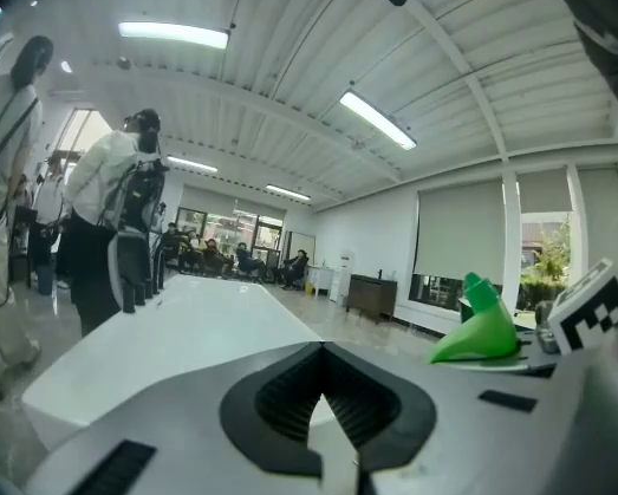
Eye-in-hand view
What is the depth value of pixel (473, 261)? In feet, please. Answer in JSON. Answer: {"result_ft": 7.1}
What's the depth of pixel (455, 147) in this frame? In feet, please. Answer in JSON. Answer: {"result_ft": 6.7}
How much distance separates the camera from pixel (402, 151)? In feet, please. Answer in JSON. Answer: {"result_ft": 8.5}
